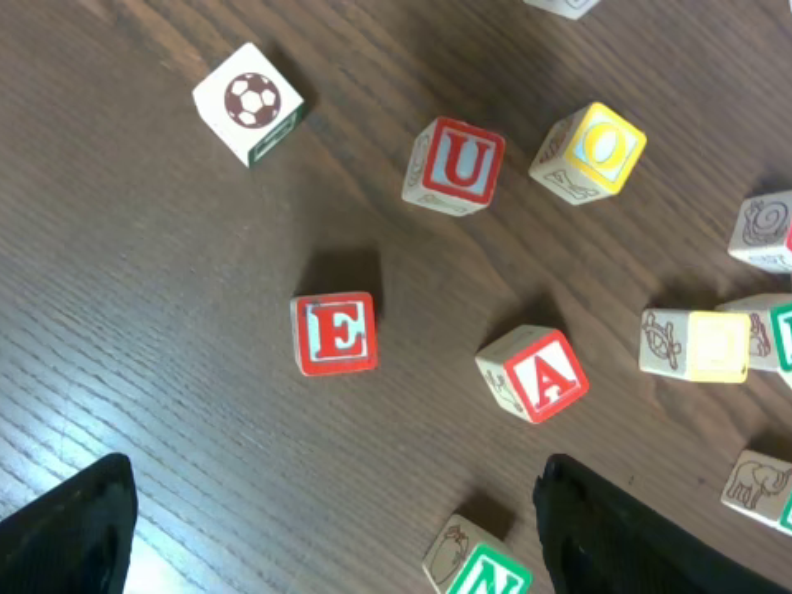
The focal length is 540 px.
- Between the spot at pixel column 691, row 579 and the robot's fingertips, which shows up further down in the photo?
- The spot at pixel column 691, row 579.
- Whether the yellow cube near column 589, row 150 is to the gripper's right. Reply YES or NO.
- YES
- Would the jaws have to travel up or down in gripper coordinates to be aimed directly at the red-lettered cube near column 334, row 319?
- Down.
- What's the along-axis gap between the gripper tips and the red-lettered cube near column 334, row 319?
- 11.1 cm.
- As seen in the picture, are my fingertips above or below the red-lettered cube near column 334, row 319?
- Below.
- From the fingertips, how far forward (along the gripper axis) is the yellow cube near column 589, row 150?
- Approx. 15.5 cm.
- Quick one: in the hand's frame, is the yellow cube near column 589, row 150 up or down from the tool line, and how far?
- Up 2.9 cm.
